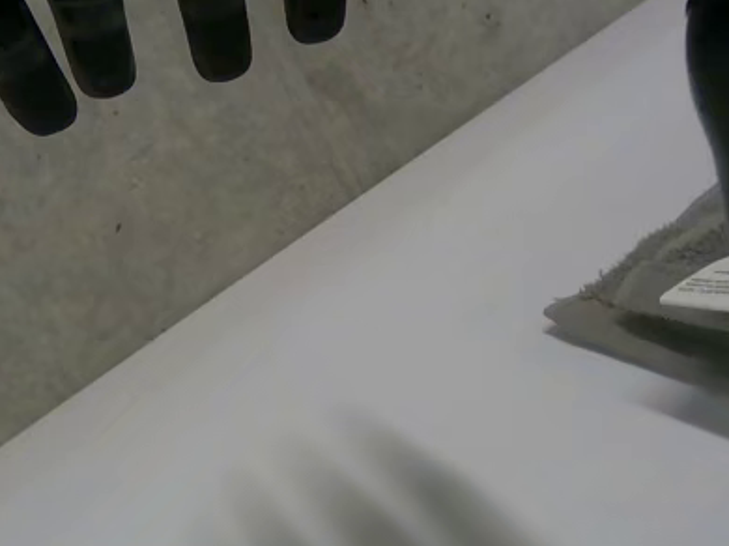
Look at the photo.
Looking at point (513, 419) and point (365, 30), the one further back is point (365, 30).
